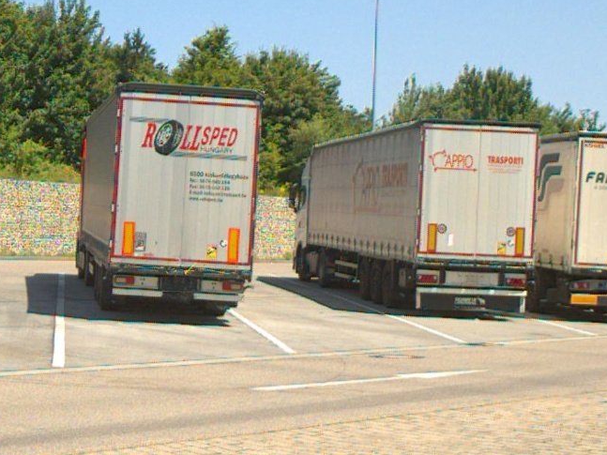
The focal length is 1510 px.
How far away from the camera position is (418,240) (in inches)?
1291

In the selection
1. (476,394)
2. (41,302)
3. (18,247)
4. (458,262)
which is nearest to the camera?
(476,394)

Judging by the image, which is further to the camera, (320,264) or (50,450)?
(320,264)

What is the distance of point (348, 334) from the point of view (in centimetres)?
2629

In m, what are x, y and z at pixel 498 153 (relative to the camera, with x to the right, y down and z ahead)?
(4.09, -1.49, 33.02)

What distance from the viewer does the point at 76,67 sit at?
60.4m

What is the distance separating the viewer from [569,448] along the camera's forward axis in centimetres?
1127

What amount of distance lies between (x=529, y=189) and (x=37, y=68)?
29914 mm

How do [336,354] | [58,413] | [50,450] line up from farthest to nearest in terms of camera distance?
[336,354] → [58,413] → [50,450]

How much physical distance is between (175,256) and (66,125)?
32903 millimetres

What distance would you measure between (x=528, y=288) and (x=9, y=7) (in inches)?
1224

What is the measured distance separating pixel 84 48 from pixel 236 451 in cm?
5187

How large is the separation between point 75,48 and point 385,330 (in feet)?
117

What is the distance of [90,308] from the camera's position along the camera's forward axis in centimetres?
2939

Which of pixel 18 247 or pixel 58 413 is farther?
pixel 18 247

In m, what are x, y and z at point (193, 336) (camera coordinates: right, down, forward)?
(-1.75, 1.67, 24.33)

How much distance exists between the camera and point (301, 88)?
72.0m

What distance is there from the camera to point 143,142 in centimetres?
2647

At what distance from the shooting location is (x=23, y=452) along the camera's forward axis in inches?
414

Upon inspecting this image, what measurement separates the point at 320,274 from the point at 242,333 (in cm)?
1833

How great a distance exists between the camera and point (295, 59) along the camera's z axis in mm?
76026

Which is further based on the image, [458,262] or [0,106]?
[0,106]

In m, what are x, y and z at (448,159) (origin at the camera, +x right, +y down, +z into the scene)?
(3.04, -1.37, 32.84)
